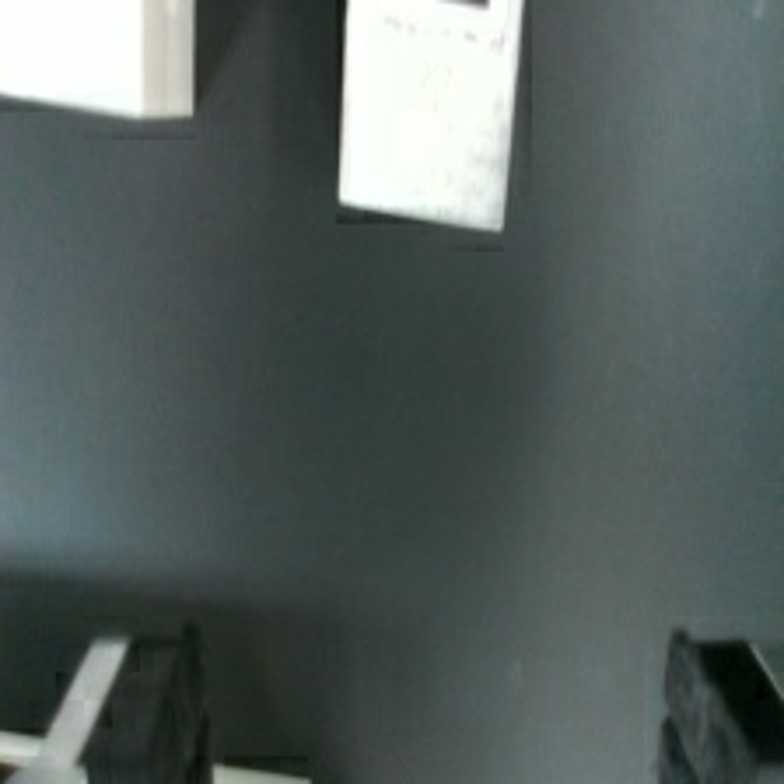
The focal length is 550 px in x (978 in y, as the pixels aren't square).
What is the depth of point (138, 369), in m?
0.13
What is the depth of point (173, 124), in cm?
12.5
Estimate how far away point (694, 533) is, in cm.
14.8
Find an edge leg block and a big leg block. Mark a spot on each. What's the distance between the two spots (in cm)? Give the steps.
Edge leg block: pixel (89, 54), depth ≈ 9.3 cm
Big leg block: pixel (432, 113), depth ≈ 9.7 cm
Difference across the image ≈ 5.8 cm
Depth difference = 9.7 − 9.3 = 0.4 cm
Straight-line distance = √(difference across the image² + depth difference²) = √(5.8² + 0.4²) = 5.8 cm
